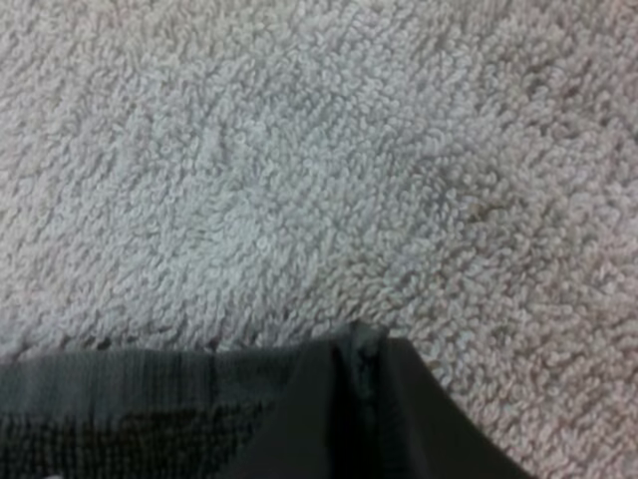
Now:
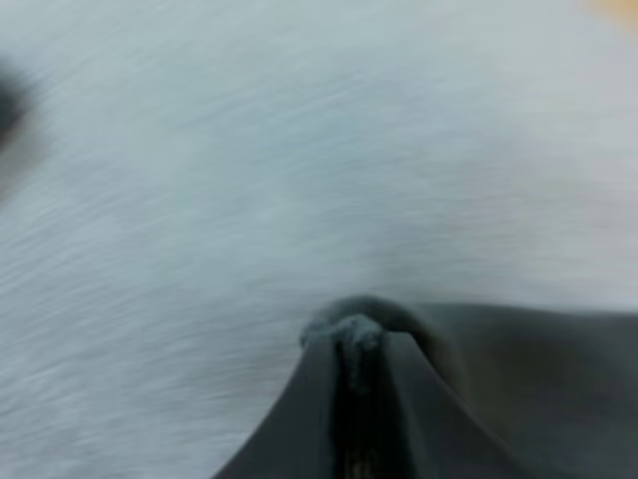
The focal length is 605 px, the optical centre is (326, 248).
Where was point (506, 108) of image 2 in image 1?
out of view
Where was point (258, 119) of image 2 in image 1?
out of view
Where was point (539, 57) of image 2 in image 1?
out of view
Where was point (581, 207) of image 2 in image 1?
out of view
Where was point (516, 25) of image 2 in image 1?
out of view
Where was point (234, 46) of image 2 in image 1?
out of view
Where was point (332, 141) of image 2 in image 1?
out of view
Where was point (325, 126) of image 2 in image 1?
out of view
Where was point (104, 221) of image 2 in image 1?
out of view
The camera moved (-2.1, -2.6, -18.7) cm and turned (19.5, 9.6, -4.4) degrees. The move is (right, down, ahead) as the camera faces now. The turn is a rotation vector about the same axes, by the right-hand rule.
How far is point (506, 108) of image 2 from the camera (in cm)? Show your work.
Match in image 1: out of view, so can't triangulate
Estimated depth ≈ 34.2 cm
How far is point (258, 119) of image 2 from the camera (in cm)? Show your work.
Match in image 1: out of view, so can't triangulate
Estimated depth ≈ 32.8 cm
